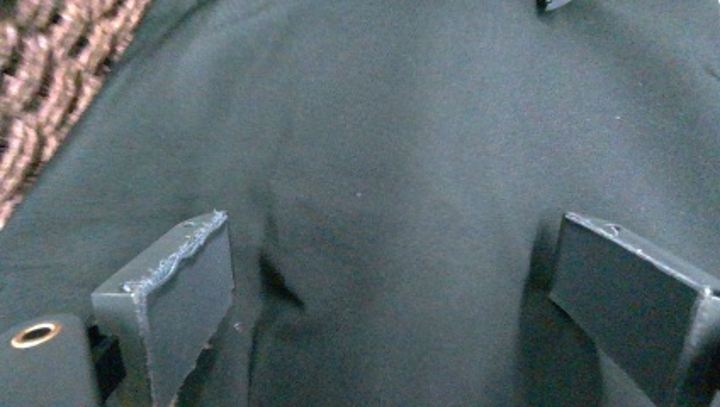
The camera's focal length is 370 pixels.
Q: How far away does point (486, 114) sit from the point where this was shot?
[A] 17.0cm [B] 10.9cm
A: [B] 10.9cm
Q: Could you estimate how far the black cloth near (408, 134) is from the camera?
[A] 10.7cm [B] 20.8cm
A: [A] 10.7cm
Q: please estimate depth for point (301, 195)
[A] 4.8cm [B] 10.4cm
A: [B] 10.4cm
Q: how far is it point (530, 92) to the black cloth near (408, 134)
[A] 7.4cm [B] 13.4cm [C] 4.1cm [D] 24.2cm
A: [C] 4.1cm
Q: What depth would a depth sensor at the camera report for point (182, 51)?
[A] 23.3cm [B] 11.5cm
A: [B] 11.5cm
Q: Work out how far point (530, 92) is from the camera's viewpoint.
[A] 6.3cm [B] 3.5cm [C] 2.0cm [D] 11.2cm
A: [D] 11.2cm
